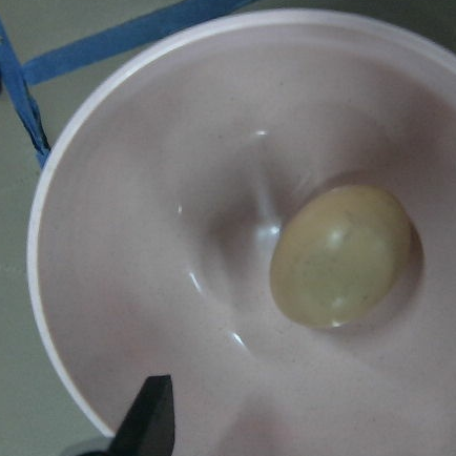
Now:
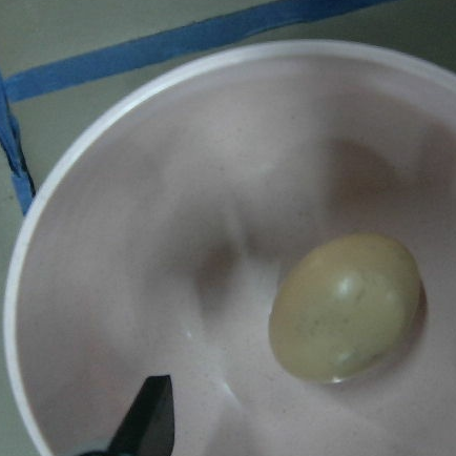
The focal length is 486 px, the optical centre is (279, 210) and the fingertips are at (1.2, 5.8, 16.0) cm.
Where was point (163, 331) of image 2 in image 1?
[179, 290]
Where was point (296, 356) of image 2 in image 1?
[298, 305]
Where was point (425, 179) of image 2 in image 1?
[412, 135]
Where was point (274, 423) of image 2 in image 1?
[285, 372]
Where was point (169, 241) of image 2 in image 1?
[178, 204]
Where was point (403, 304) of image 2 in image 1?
[393, 248]
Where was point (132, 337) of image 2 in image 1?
[151, 297]
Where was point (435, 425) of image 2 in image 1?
[431, 370]
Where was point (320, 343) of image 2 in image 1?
[318, 291]
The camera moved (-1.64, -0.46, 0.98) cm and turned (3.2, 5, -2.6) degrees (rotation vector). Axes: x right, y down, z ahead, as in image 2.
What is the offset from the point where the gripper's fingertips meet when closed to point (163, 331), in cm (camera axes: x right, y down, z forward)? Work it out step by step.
Match in image 1: (179, 290)
Lens distortion: small
Corrected for the turn = (179, 290) rotated by (-3.2, -5, 2.6) degrees = (128, 315)
Disparity in x = 128 − 163 = -35 px
Pixels from centre = 128 − 279 = -151 px
Depth = (focal length × move right − pixels from centre × move ahead) / disparity = (486 × (-1.64) − (-151) × 0.98) / (-35) = (-797.04 − (-147.98)) / (-35) = -649.06 / (-35) = 18.5 cm
Right of the camera = (x − centre x) × depth / focal length = (163 − 279) × 18.5 / 486 = -4.4 cm
Down from the camera = (y − centre y) × depth / focal length = (331 − 210) × 18.5 / 486 = 4.6 cm
Offset = (right, down, depth) − fingertips = (-4.4, 4.6, 18.5) − (1.2, 5.8, 16.0) = (-5.6, -1.2, 2.5) cm
Is that point where the fingertips would close? no
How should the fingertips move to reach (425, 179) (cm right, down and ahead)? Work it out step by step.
Match in image 1: (412, 135)
Lens distortion: small
Corrected for the turn = (412, 135) rotated by (-3.2, -5, 2.6) degrees = (369, 169)
Disparity in x = 369 − 425 = -56 px
Pixels from centre = 369 − 279 = 90 px
Depth = (focal length × move right − pixels from centre × move ahead) / disparity = (486 × (-1.64) − 90 × 0.98) / (-56) = (-797.04 − 88.2) / (-56) = -885.24 / (-56) = 15.8 cm
Right of the camera = (x − centre x) × depth / focal length = (425 − 279) × 15.8 / 486 = 4.7 cm
Down from the camera = (y − centre y) × depth / focal length = (179 − 210) × 15.8 / 486 = -1.0 cm
Offset = (right, down, depth) − fingertips = (4.7, -1.0, 15.8) − (1.2, 5.8, 16.0) = (3.5, -6.8, -0.2) cm
Is that point where the fingertips would close? no
